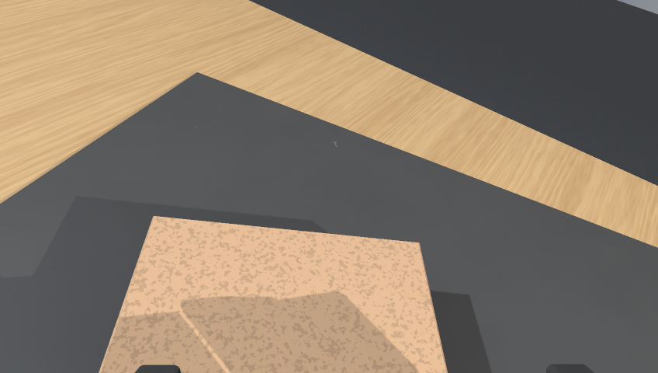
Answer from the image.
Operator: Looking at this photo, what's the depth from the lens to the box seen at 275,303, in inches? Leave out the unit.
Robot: 5.8
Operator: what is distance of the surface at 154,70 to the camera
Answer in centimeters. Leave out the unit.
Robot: 29.1
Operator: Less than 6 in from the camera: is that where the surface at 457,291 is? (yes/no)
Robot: no
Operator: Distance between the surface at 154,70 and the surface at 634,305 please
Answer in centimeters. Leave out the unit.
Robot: 27.7
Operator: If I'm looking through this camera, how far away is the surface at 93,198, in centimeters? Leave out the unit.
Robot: 20.5
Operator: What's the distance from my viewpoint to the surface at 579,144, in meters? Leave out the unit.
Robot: 2.052
